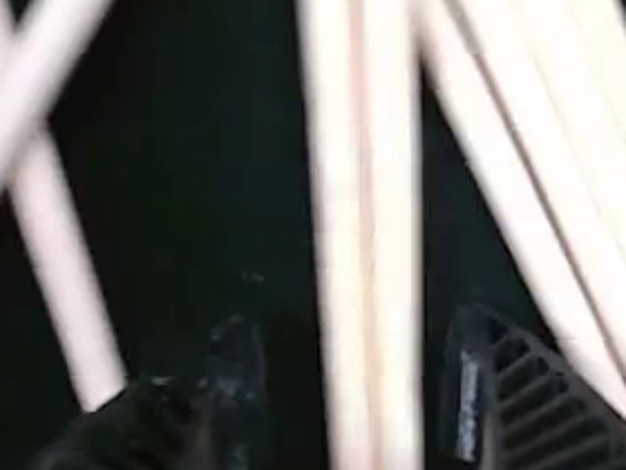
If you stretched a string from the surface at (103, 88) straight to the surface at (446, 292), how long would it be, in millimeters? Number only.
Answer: 49
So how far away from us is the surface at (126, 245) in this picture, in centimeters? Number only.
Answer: 12.7
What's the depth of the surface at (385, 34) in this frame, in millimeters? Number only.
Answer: 116
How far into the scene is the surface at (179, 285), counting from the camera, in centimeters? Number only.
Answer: 12.8
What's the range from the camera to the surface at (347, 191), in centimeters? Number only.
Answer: 12.1
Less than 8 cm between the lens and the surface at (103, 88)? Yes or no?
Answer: No.
